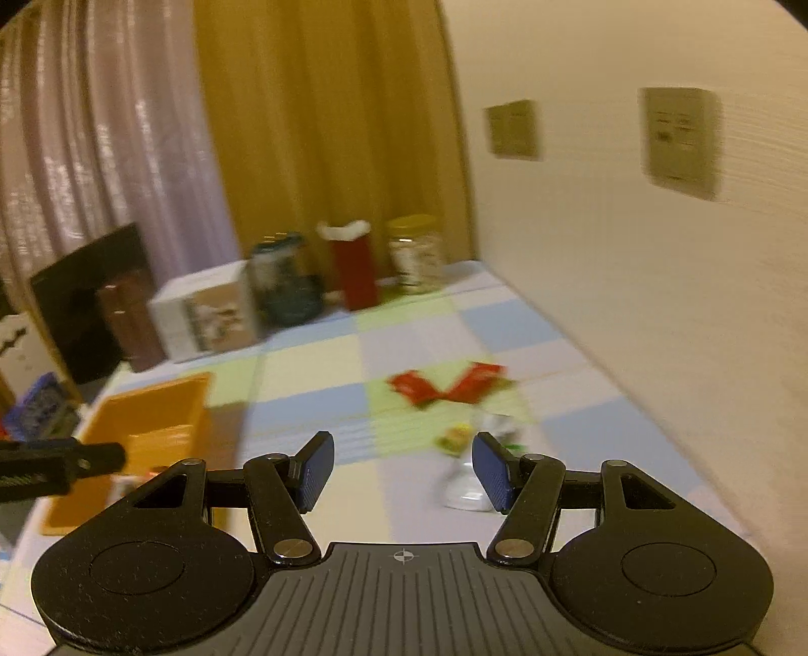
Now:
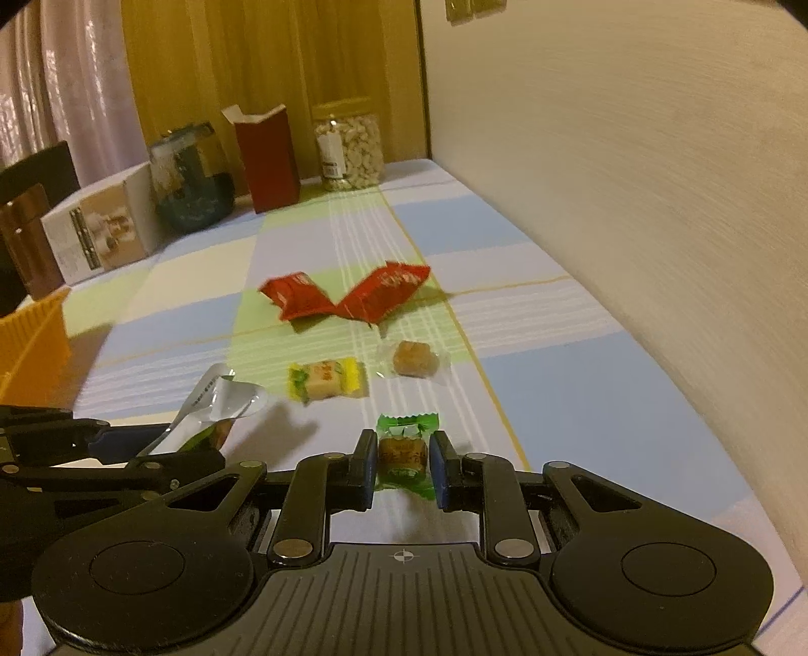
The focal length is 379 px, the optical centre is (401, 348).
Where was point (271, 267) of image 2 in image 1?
[382, 363]
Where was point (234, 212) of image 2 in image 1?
[325, 309]
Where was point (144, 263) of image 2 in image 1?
[253, 350]
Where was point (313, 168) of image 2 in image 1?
[385, 272]
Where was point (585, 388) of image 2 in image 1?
[602, 433]
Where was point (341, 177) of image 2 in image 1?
[414, 284]
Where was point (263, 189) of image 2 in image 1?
[354, 295]
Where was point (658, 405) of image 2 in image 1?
[646, 439]
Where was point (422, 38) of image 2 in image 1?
[467, 158]
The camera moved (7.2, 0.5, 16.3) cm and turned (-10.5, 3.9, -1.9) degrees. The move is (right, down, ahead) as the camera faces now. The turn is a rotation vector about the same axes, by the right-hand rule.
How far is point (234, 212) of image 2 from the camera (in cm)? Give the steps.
Match in image 1: (325, 309)
Lens distortion: too large to triangulate
Estimated depth ≈ 53.4 cm
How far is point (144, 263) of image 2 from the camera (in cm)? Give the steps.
Match in image 1: (253, 350)
Lens distortion: too large to triangulate
Estimated depth ≈ 45.4 cm
